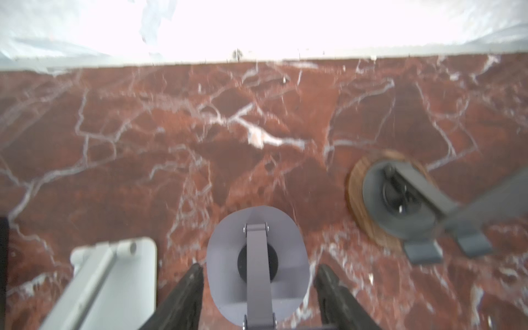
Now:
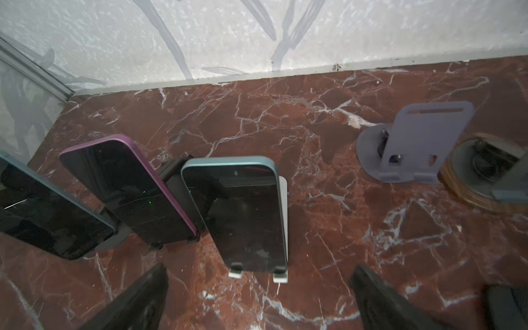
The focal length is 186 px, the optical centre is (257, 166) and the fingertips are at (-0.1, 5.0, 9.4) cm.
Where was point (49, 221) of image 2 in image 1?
out of view
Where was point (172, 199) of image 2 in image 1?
out of view
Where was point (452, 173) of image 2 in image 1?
[363, 206]
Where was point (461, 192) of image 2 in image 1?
[372, 230]
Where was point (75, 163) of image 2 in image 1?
out of view
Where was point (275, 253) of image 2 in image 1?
out of view
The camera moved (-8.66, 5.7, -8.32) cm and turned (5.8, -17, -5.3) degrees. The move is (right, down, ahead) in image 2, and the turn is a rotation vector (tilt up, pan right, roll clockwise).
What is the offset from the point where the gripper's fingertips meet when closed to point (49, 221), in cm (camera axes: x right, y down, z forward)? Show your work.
In image 1: out of view, so can't triangulate
Depth by eye ≈ 21.7 cm
Right of the camera ≈ -24.2 cm
Down from the camera ≈ 6.0 cm
From the fingertips = (right, down, depth) - fingertips = (-24.2, 6.0, 21.7) - (-0.1, 5.0, 9.4) = (-24.1, 1.0, 12.3) cm
If I closed now, would that point be between the fingertips? no
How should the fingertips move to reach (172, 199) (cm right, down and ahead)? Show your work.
In image 1: out of view, so can't triangulate
Depth by eye ≈ 20.5 cm
Right of the camera ≈ -9.3 cm
Down from the camera ≈ 3.4 cm
From the fingertips = (right, down, depth) - fingertips = (-9.3, 3.4, 20.5) - (-0.1, 5.0, 9.4) = (-9.2, -1.6, 11.1) cm
If I closed now, would that point be between the fingertips? no
